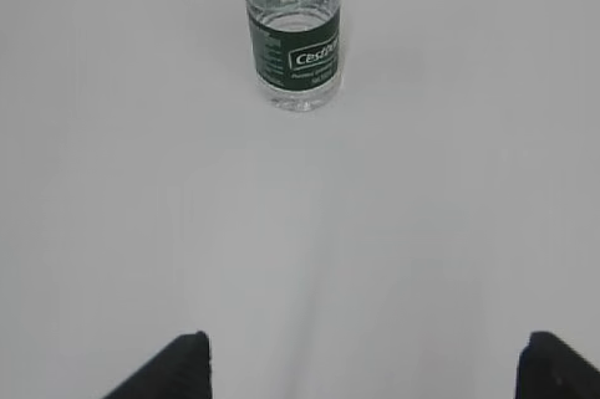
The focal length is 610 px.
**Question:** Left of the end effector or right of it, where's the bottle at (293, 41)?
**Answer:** left

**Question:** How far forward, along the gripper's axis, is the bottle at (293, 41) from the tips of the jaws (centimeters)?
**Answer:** 30.2

